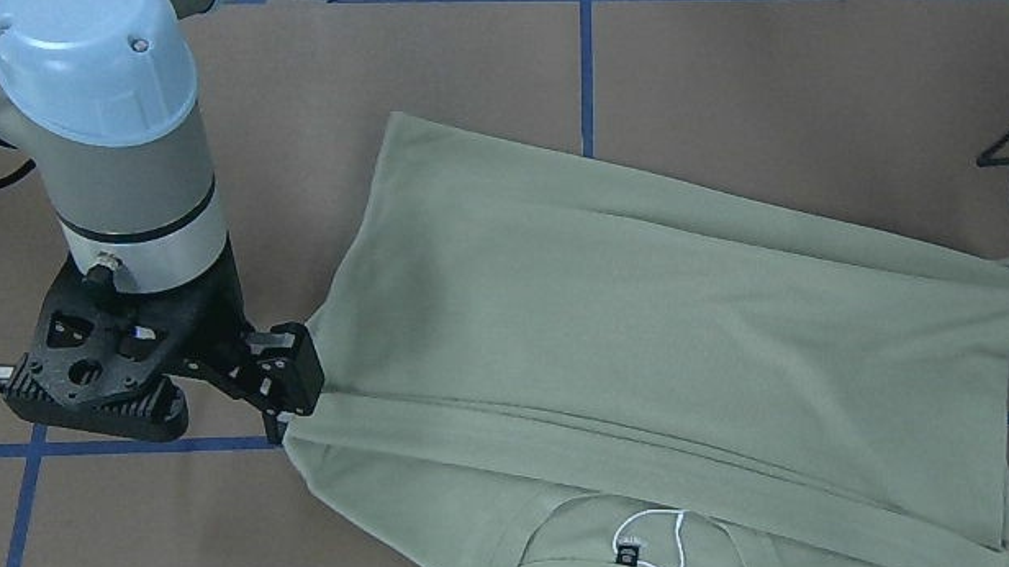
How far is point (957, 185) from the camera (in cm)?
93.5
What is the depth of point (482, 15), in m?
0.980
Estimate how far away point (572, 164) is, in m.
0.913
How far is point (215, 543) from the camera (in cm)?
78.7
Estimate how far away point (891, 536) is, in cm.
79.9
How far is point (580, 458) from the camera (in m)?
0.811
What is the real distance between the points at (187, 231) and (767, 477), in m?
0.433
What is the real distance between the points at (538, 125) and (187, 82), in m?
0.444
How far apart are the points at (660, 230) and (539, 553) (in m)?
0.258
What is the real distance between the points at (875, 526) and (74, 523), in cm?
56.1
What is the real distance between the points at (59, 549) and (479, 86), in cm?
47.2
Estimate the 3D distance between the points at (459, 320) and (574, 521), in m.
0.175
